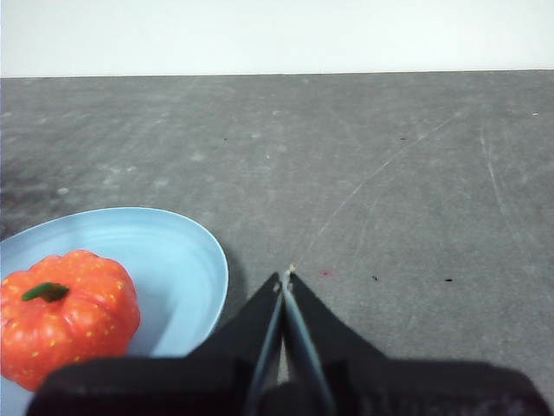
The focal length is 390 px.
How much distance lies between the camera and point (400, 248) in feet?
1.048

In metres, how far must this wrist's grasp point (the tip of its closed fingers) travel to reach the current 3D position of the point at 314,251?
0.190

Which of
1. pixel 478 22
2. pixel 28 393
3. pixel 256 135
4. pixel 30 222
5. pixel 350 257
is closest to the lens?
pixel 28 393

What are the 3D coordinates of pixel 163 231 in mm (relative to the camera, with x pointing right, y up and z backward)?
(-101, -21, -328)

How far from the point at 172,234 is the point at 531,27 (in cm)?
68.9

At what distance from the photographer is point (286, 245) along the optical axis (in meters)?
0.329

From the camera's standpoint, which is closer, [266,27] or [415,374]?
[415,374]

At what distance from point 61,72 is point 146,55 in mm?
182

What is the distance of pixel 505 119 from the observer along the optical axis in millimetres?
521

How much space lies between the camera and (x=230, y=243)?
1.098ft

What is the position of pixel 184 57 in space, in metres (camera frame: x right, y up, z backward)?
(-0.187, 0.282, -0.739)

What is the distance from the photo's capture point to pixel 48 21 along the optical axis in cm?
72.1

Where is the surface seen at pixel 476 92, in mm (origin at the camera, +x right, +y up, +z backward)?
(299, 178, -610)

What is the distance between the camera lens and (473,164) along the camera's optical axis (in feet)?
1.395

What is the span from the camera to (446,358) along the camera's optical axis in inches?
9.35

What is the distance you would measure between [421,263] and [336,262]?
65 mm

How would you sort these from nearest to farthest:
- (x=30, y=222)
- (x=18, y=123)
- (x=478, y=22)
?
(x=30, y=222)
(x=18, y=123)
(x=478, y=22)

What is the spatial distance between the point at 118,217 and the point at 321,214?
17.9 centimetres

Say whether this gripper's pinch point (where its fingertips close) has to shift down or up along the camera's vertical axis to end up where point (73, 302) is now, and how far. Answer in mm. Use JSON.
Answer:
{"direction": "down", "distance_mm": 26}

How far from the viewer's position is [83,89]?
70.1cm

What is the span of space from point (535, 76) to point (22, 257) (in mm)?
772

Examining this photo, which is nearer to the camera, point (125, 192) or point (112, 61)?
point (125, 192)

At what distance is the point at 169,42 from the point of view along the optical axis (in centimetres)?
72.6

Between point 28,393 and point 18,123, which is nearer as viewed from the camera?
point 28,393

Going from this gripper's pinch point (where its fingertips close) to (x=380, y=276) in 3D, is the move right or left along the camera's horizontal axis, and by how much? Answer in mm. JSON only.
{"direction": "right", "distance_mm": 73}

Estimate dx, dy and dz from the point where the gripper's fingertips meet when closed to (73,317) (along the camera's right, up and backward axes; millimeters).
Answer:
(-109, -32, -70)

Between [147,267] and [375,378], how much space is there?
285 millimetres
